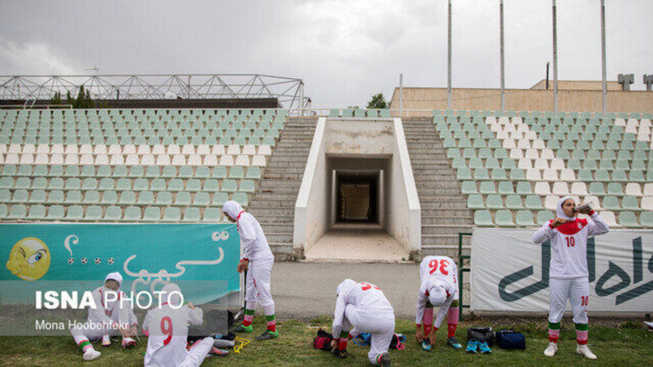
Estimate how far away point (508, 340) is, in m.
4.551
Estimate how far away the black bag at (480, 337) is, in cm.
462.1
